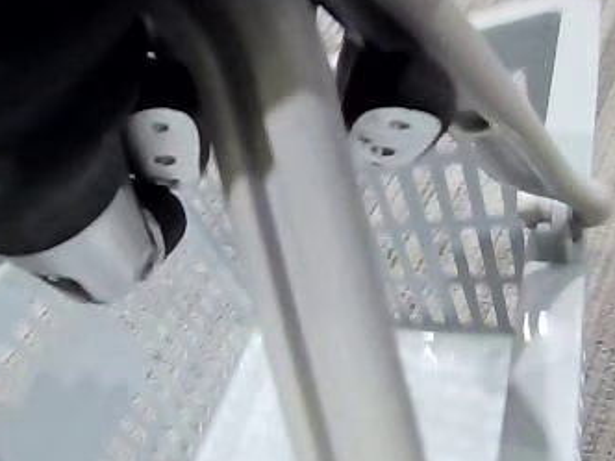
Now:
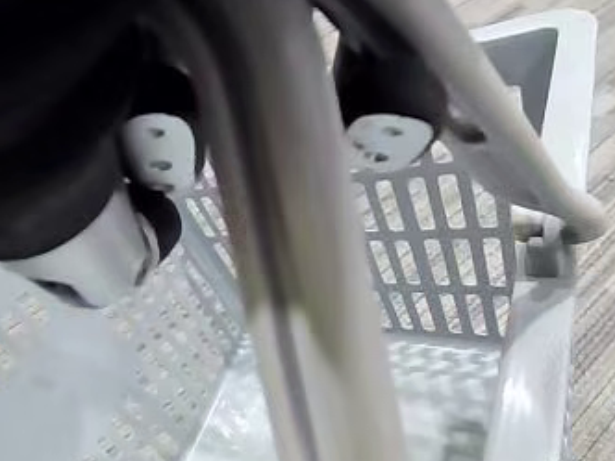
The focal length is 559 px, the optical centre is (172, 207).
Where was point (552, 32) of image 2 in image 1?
moved
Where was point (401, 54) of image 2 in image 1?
on the gripper
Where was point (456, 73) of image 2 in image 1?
on the gripper
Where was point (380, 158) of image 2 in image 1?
on the gripper
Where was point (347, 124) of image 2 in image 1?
on the gripper
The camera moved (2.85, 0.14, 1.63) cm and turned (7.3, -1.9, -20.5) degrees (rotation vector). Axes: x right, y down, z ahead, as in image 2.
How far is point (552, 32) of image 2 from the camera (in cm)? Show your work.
Same point in image 1: it moved, so can't triangulate
Depth ~ 23.6 cm
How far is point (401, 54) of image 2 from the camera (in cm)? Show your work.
Same point in image 1: it moves with the camera, so can't triangulate
Depth ~ 8.4 cm
